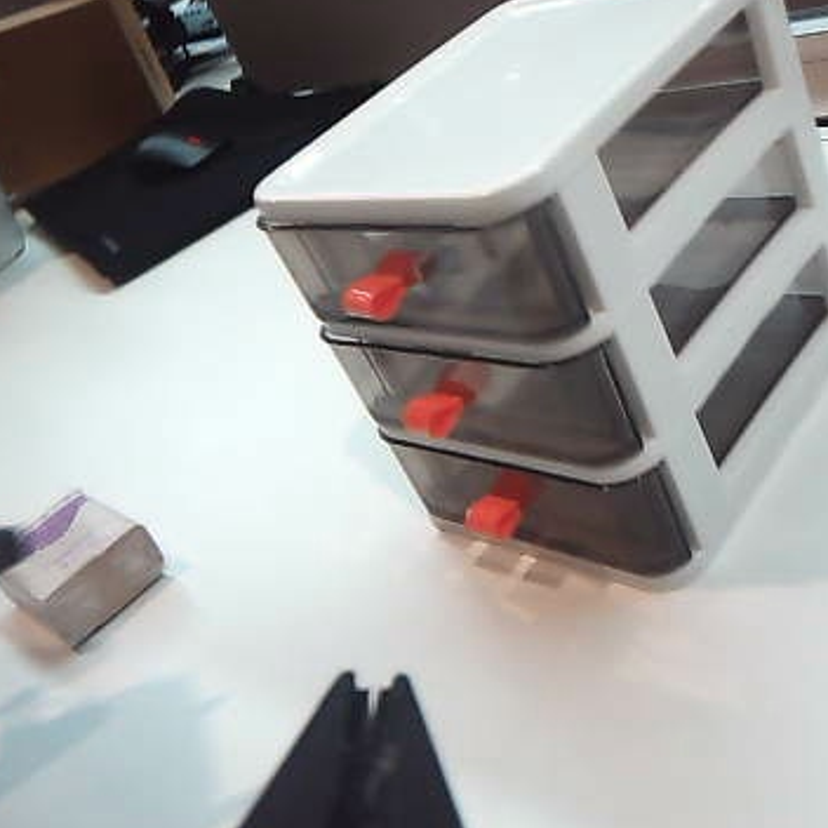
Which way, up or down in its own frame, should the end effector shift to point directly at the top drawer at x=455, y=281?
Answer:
down
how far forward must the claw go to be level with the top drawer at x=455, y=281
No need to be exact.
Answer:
22 centimetres
